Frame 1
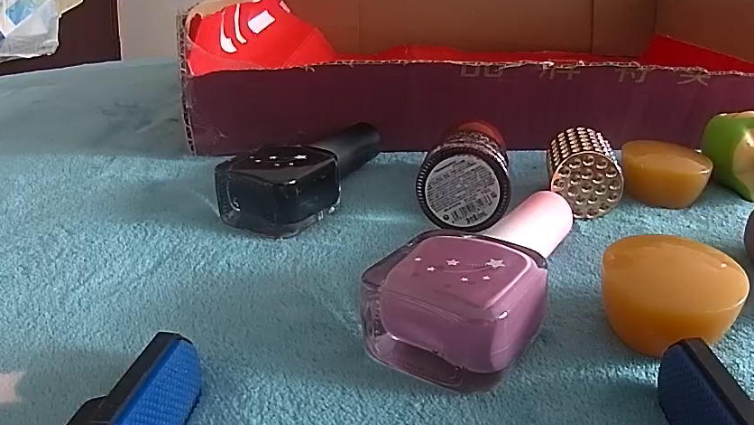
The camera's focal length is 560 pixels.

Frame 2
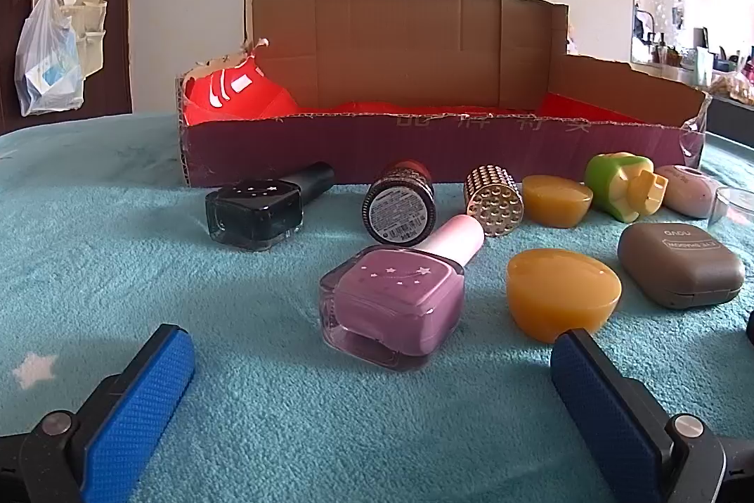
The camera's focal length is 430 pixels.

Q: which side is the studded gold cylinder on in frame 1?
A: right
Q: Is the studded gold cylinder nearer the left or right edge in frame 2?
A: right
